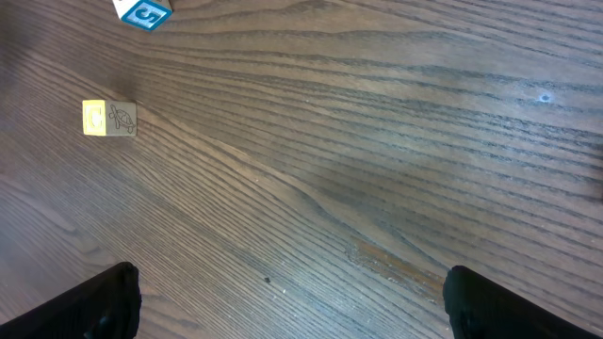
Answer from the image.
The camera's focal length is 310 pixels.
**Question:** What left-right and up-down translation of the end effector aligns it with the cube at (109, 116), leaving depth alone (millimeters)? Answer in a sentence.
**Answer:** Lining up the fingers on the cube at (109, 116) means moving them 160 millimeters to the left and 5 millimeters up.

**Question:** Given the gripper's current pointing direction, how far ahead of the fingertips is the cube at (109, 116) (millimeters)? Answer in a sentence.
**Answer:** Along the gripper's pointing direction, the cube at (109, 116) lies ahead of the fingertips by 178 millimeters.

